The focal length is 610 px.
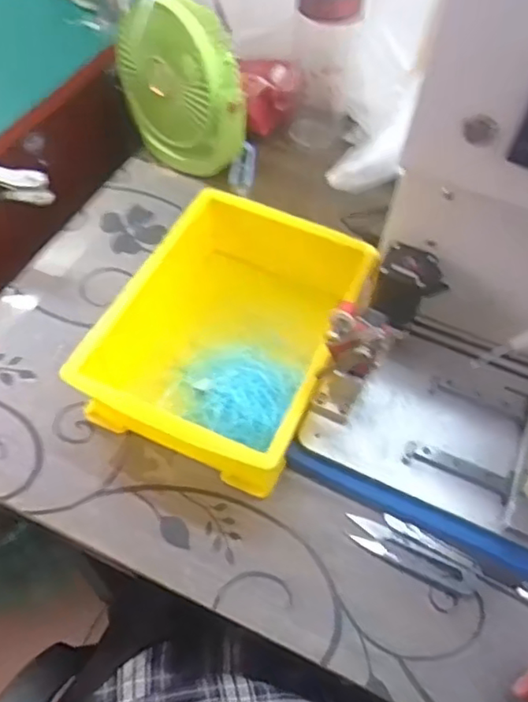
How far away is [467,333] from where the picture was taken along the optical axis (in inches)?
20.67

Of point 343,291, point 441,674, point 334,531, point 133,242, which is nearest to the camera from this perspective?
point 441,674

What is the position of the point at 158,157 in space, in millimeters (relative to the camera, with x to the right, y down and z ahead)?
(-124, -226, 707)

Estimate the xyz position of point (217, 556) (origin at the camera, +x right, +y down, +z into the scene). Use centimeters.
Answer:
(-3.4, 15.4, 46.2)

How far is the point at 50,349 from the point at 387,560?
339 mm

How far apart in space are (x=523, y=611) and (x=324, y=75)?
560mm

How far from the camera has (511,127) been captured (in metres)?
0.369

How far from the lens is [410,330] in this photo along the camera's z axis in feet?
1.729

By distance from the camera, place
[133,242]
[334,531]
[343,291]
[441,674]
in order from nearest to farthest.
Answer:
1. [441,674]
2. [334,531]
3. [343,291]
4. [133,242]

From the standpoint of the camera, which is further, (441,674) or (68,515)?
(68,515)

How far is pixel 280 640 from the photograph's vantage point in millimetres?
432

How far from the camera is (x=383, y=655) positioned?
42.8cm

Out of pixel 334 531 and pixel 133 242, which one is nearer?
pixel 334 531

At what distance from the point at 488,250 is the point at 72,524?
38.5 centimetres

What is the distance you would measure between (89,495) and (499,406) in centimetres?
34.3

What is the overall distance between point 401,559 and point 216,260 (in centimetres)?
32.4

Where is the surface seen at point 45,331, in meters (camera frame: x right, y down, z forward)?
(-0.199, -0.018, 0.558)

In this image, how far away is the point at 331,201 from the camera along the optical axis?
2.549 feet

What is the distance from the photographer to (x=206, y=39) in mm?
590

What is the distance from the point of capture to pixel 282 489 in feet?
1.610

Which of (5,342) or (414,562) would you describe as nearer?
(414,562)

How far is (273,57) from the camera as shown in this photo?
72.6 cm

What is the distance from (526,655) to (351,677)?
12.6 centimetres
